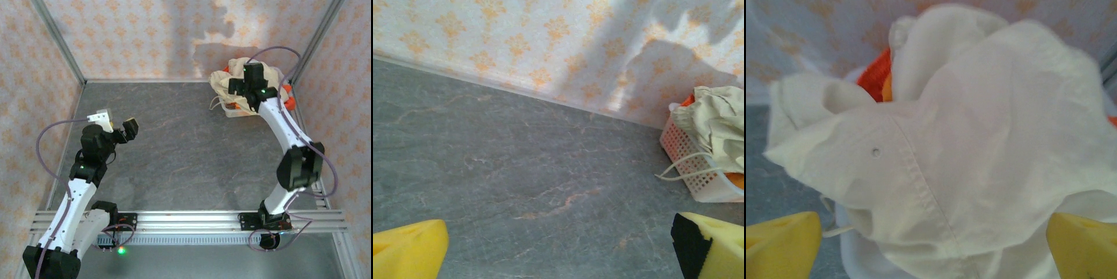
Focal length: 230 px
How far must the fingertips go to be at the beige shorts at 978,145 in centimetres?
7.5 centimeters.
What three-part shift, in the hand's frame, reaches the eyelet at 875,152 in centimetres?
Left 3.6 centimeters, then up 0.5 centimeters, then forward 5.0 centimeters.
